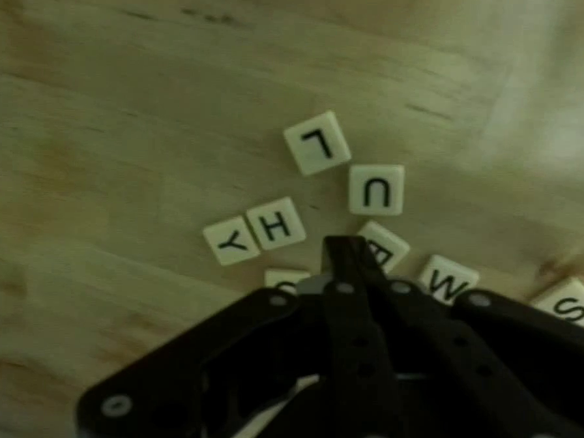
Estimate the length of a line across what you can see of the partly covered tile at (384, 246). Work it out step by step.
Real size ≈ 2.0 cm
Edges: (363, 226), (400, 261)
Size in the image = √((400 - 363)² + (261 - 226)²) = 51 px
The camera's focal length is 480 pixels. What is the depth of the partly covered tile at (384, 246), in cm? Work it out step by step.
Depth = focal length × real size / size in the image = 480 × 2.0 / 51 = 18.8 cm
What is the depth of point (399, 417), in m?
0.074
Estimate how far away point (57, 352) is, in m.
0.249
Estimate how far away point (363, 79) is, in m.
0.155
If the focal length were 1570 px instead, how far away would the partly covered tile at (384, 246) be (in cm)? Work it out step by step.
Depth = focal length × real size / size in the image = 1570 × 2.0 / 51 = 61.6 cm
